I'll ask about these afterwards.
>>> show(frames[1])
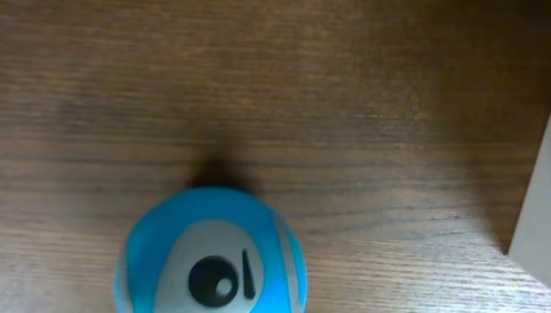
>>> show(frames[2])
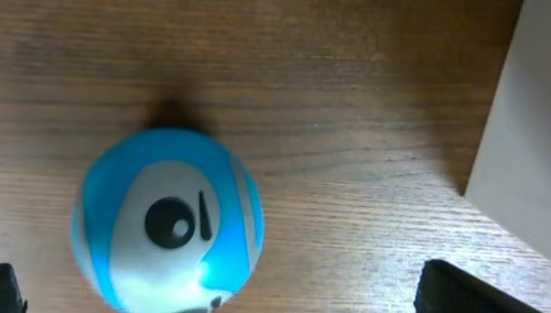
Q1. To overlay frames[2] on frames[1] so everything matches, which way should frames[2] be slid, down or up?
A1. down

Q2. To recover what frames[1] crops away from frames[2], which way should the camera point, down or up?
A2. down

